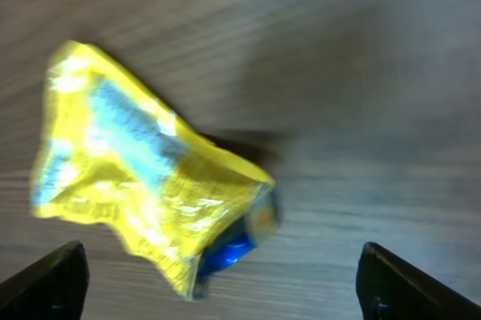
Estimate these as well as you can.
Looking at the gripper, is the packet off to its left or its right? For the packet, it's left.
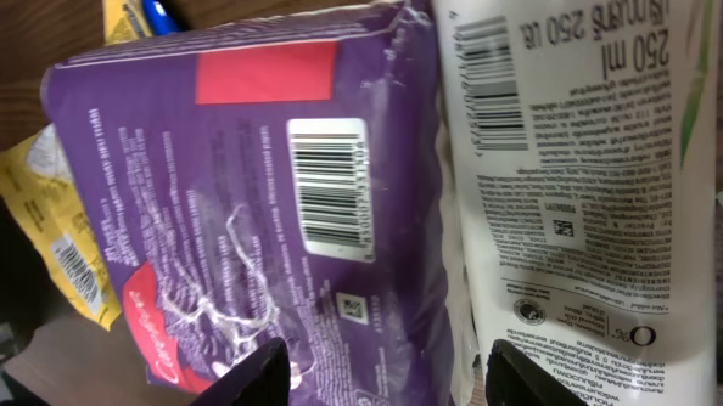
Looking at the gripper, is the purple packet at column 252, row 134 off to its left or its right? For the purple packet at column 252, row 134, it's left.
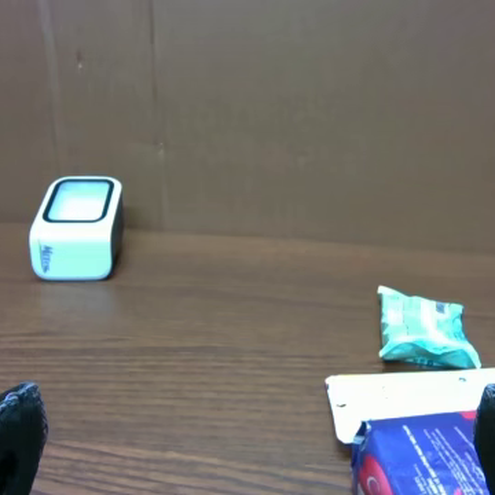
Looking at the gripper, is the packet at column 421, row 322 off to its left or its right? For the packet at column 421, row 322, it's right.
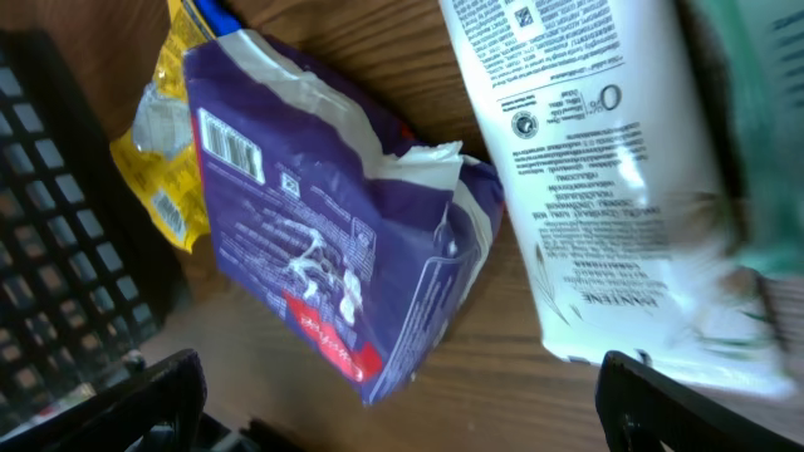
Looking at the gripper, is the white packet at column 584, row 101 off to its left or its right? For the white packet at column 584, row 101, it's right.
